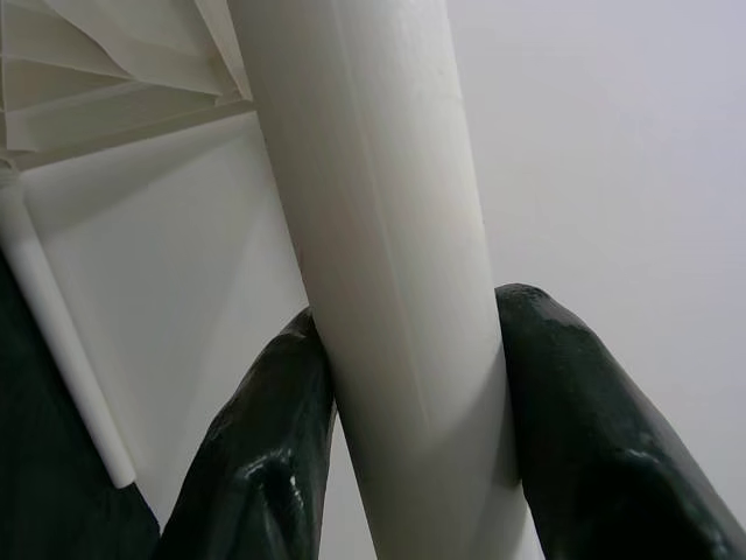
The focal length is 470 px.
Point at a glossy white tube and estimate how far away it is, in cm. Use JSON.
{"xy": [353, 78], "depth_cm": 6.3}
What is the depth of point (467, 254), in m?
0.070
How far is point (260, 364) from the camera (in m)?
0.071
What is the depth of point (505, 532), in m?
0.074
